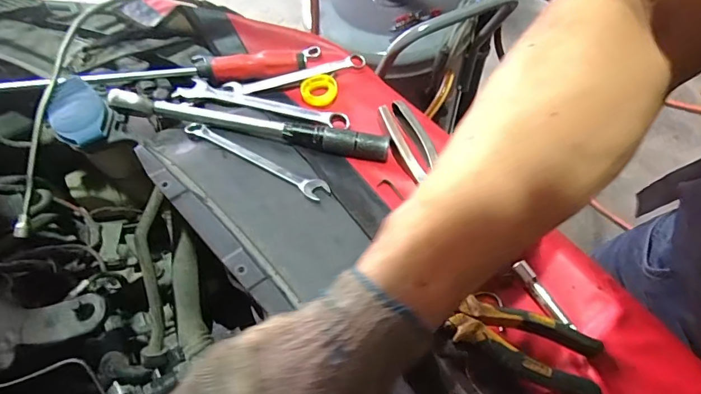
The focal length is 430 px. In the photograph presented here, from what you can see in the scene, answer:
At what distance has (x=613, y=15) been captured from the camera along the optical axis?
0.231 meters

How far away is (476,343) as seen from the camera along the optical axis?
0.329 m

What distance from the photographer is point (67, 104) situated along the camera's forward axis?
47.9 cm

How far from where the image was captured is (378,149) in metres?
0.445

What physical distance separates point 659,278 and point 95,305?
62.3cm

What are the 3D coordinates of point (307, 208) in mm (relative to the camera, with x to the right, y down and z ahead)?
(-40, 11, 405)

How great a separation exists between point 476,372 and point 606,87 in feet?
0.715

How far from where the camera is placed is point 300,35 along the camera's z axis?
0.574 m

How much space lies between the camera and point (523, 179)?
224 mm

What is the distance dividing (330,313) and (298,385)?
0.112 ft

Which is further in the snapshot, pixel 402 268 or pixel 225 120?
pixel 225 120

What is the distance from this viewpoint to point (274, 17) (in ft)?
7.080

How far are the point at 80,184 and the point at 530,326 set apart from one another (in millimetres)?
696

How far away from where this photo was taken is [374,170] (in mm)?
448

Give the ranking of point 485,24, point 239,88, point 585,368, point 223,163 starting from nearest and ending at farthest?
point 585,368 < point 223,163 < point 239,88 < point 485,24

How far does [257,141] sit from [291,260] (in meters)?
0.149

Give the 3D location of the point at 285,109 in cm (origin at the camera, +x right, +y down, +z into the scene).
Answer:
(-7.4, -9.9, 49.3)

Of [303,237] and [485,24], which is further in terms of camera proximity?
[485,24]

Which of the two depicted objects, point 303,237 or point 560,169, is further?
point 303,237

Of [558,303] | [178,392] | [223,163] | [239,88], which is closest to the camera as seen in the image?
[178,392]

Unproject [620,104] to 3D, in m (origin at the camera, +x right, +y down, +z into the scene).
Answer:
(0.144, -0.050, 0.233)

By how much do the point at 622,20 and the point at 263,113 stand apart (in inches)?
14.04

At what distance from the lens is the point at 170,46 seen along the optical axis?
554 millimetres
